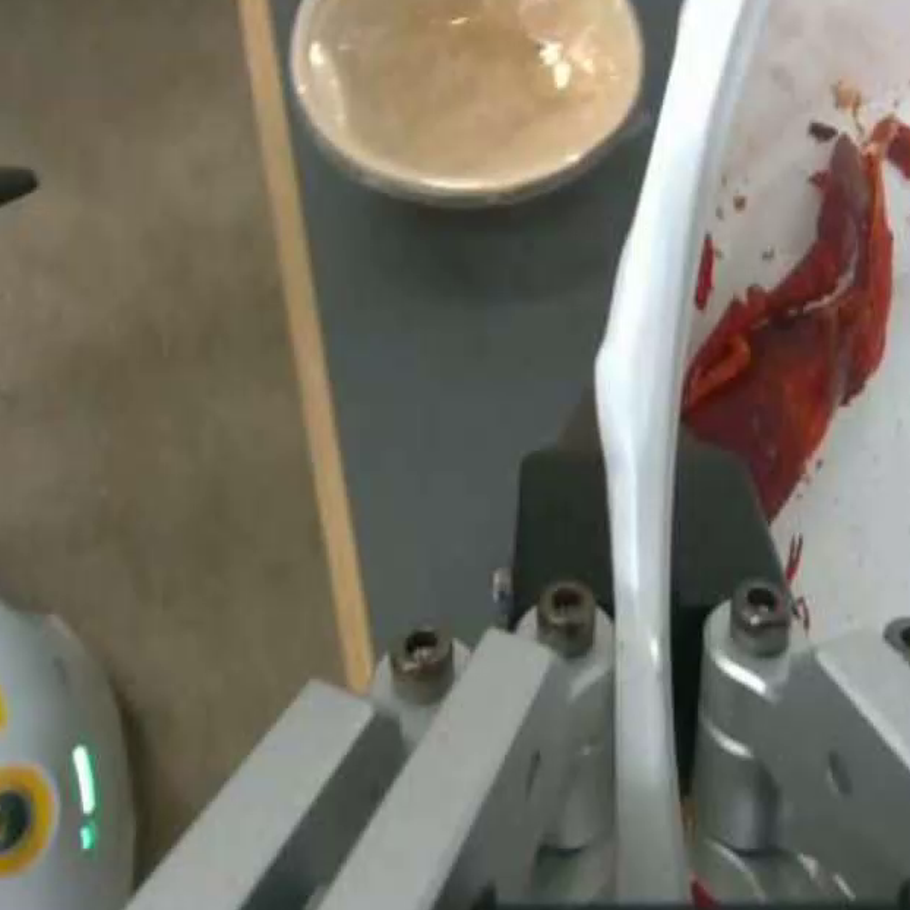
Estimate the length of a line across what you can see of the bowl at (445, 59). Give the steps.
Actual size ≈ 21.7 cm
Edges: (290, 59), (642, 59)
Size in the image = 642 − 290 = 352 px
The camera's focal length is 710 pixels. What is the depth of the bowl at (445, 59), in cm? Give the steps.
Distance = focal length × actual size / size in the image = 710 × 21.7 / 352 = 43.8 cm
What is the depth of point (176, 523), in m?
1.118
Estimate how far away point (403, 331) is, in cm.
45.5
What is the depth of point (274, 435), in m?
1.176
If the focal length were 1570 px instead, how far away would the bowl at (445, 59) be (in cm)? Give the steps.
Distance = focal length × actual size / size in the image = 1570 × 21.7 / 352 = 96.8 cm
